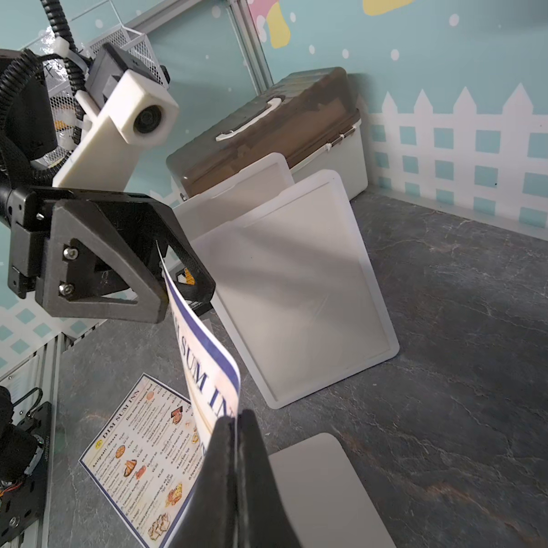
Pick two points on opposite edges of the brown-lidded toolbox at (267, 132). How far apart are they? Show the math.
True size ≈ 32.9 cm
Opposite edges: (174, 179), (353, 90)
Size in the image = √((353 − 174)² + (179 − 90)²) = 200 px
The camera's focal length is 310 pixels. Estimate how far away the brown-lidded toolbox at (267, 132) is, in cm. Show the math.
Distance from the camera = focal length × true size / size in the image = 310 × 32.9 / 200 = 51.0 cm
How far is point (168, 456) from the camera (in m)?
0.403
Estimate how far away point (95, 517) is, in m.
0.388
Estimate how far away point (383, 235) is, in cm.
50.8
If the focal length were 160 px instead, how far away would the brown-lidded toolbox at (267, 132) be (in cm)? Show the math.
Distance from the camera = focal length × true size / size in the image = 160 × 32.9 / 200 = 26.3 cm
